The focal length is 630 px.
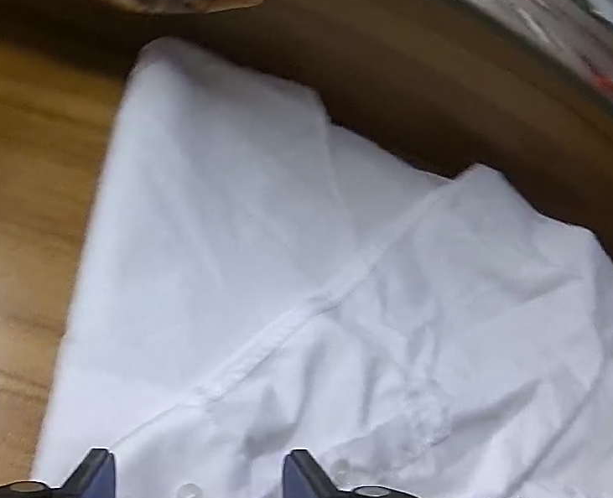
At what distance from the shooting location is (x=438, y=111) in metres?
0.468

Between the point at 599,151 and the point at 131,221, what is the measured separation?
0.411 m

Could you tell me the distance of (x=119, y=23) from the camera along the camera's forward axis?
1.273 ft

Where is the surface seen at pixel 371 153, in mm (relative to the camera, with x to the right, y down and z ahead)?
(46, -68, 441)

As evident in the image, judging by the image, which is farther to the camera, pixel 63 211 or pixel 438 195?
pixel 438 195

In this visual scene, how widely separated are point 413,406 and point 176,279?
0.446ft

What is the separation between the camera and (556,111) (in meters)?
0.475

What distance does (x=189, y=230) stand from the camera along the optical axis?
1.000 ft

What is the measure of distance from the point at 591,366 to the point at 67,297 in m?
0.367

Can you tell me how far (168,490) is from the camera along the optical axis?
206mm

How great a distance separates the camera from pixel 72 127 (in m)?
0.327

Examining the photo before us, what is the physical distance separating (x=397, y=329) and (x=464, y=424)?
65mm

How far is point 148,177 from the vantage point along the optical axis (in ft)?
1.013

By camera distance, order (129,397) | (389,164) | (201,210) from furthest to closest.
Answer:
1. (389,164)
2. (201,210)
3. (129,397)

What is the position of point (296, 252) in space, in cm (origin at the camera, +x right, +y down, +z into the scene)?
(-0.5, 0.2, 34.1)

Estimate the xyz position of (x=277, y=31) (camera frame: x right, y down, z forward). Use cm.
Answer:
(-1.7, -14.7, 40.8)

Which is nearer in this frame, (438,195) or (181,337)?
(181,337)

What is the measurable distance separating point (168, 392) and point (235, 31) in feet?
0.850

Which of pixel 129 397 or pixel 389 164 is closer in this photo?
pixel 129 397

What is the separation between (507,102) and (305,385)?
0.302 m

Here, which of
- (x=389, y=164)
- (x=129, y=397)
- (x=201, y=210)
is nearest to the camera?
(x=129, y=397)

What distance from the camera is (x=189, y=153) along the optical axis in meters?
0.338

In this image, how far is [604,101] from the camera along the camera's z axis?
473 mm
